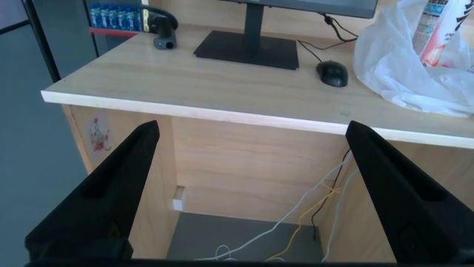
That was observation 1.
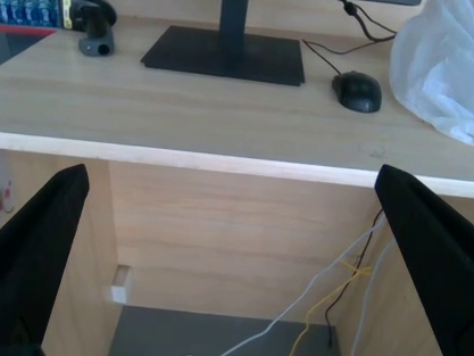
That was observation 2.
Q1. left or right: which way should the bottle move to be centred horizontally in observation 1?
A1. left

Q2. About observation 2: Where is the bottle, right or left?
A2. left

